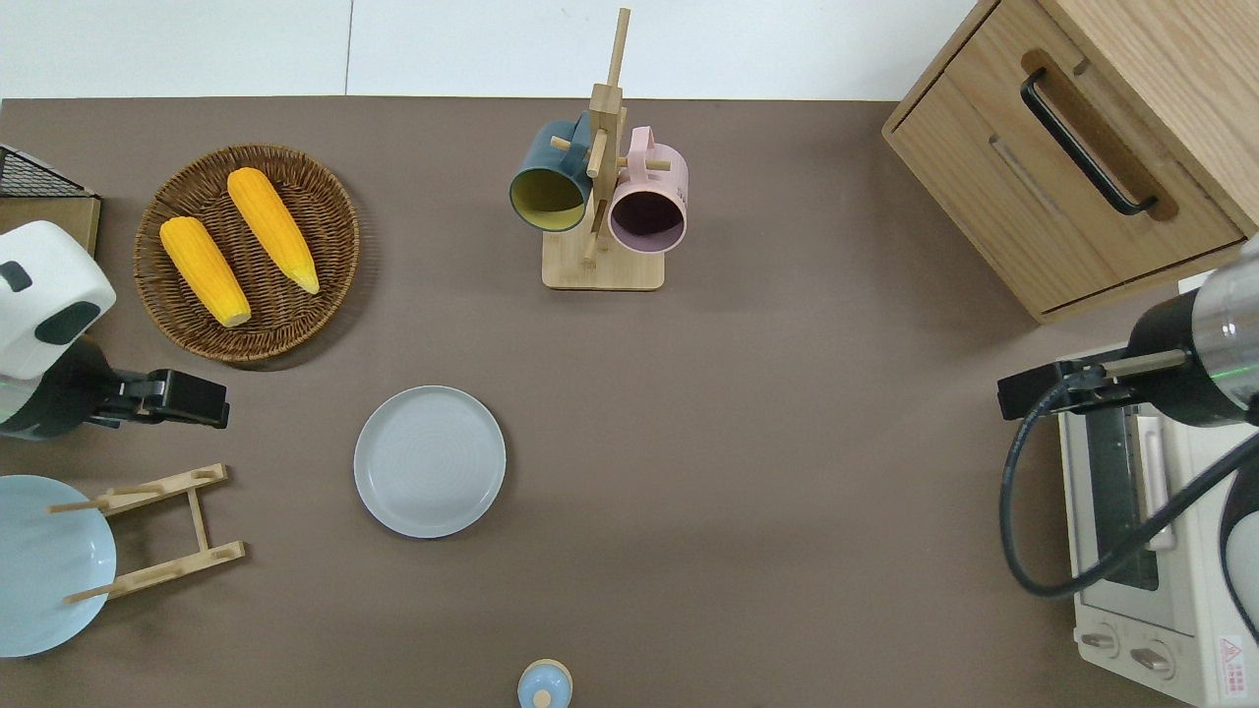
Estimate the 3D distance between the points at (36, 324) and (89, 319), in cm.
2.5
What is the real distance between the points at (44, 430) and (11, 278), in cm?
10.4
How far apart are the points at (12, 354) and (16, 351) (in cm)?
0.2
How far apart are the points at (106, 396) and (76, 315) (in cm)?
8.6
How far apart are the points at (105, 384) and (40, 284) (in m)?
0.091
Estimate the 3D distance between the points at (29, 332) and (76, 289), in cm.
3.1
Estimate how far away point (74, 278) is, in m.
0.382
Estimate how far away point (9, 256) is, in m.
0.380
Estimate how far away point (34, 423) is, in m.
0.412
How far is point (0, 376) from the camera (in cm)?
36.6
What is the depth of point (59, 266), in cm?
38.2
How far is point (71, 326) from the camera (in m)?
0.387
